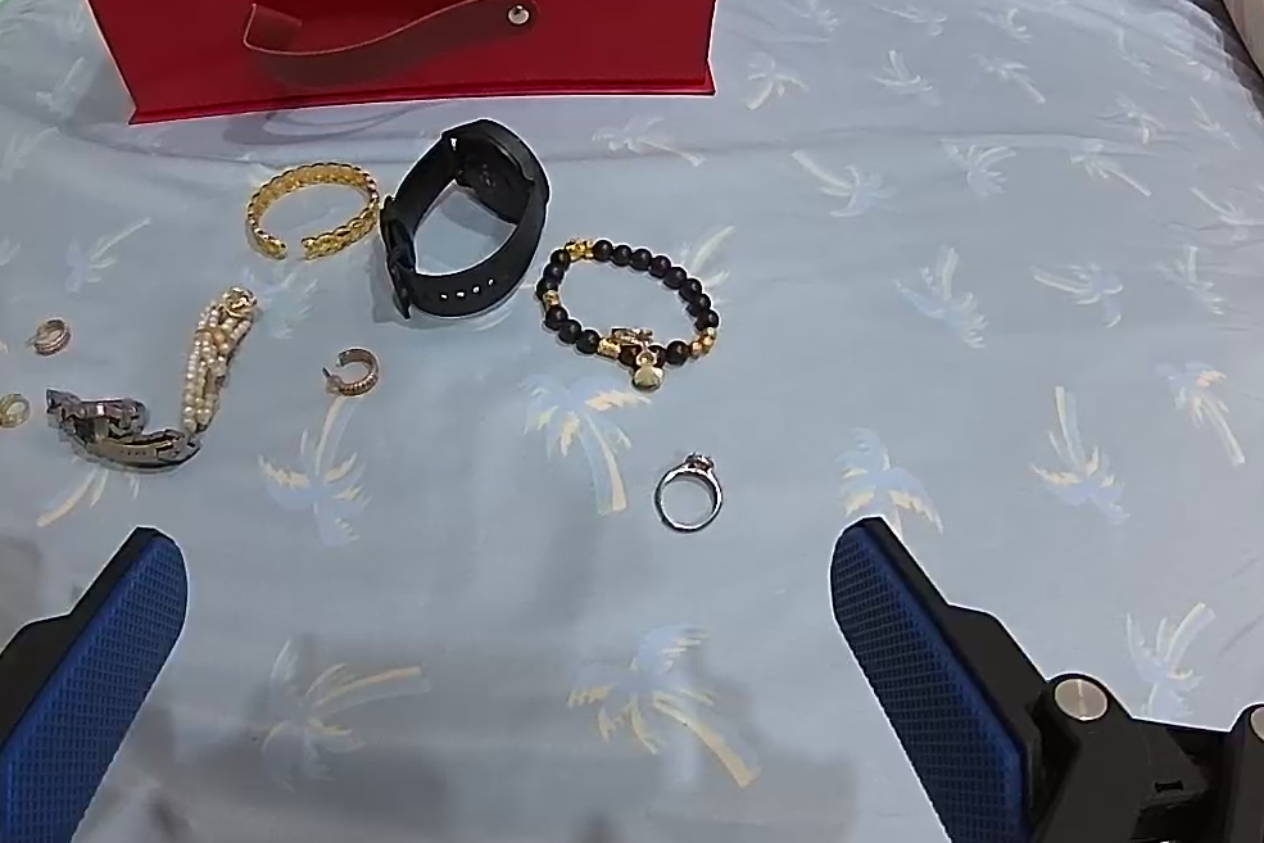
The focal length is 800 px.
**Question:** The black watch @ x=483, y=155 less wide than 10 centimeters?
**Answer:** Yes

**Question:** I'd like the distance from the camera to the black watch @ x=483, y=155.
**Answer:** 31.0 centimeters

